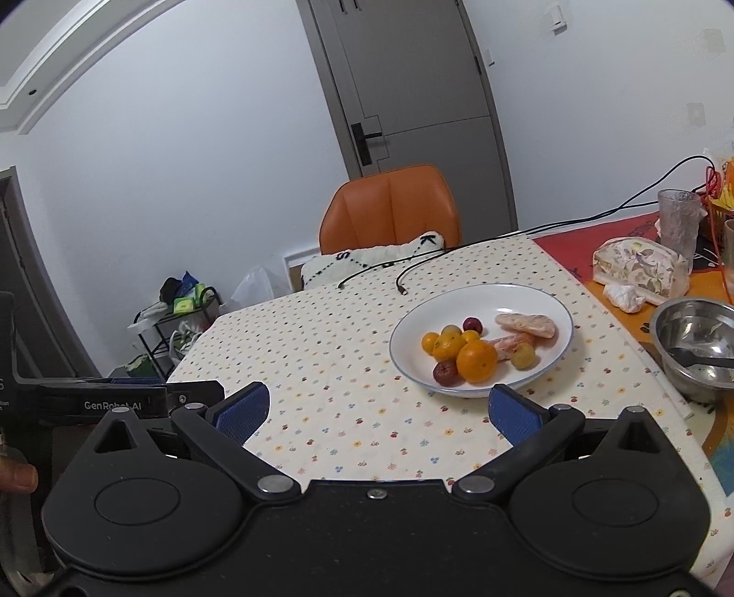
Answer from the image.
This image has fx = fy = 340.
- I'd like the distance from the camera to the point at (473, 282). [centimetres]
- Along the camera's viewing axis, the point at (473, 282) is 54.5 centimetres out.
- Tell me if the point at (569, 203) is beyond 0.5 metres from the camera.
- Yes.
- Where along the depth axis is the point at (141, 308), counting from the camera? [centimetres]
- From where the picture was taken, the point at (141, 308) is about 200.9 centimetres away.
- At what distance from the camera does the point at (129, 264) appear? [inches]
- The point at (129, 264) appears at a camera distance of 73.5 inches.
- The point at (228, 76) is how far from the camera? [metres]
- The range from the camera to the point at (228, 76) is 1.449 metres.
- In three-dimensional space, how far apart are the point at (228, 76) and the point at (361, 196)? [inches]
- The distance separating the point at (228, 76) and the point at (361, 196) is roughly 48.4 inches.
